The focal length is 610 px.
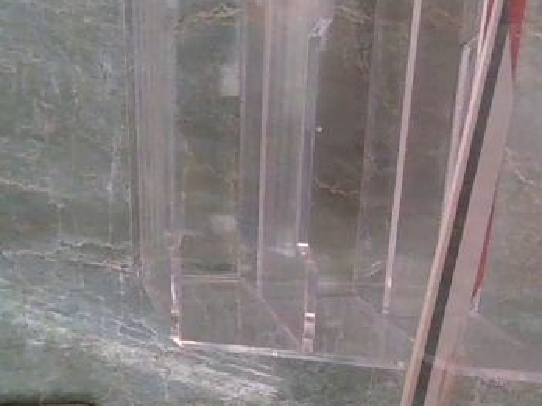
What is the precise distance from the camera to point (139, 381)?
206mm

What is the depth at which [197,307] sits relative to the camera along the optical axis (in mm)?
199

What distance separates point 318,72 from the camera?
0.179 meters

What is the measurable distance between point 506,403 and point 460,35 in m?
0.131

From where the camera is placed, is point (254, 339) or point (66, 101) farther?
point (254, 339)

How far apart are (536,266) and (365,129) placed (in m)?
0.076

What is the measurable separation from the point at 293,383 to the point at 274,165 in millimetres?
77

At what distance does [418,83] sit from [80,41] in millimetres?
97

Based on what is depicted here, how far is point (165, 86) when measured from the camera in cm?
18.0

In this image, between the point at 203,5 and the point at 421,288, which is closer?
the point at 203,5

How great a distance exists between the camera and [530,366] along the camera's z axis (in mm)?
207

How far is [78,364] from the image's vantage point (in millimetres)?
204

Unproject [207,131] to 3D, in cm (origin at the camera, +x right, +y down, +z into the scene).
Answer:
(-1.8, -2.1, 18.4)

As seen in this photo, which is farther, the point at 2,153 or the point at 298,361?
the point at 298,361

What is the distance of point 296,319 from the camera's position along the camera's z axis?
200 mm

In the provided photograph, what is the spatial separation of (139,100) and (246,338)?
8.3 cm

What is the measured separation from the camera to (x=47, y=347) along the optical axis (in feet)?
0.663

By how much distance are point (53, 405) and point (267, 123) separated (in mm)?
119

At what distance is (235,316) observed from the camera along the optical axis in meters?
0.200

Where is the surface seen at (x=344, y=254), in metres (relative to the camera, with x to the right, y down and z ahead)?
(0.024, 0.017, 0.195)

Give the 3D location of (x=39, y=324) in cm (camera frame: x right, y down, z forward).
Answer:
(-7.4, 3.9, 20.0)
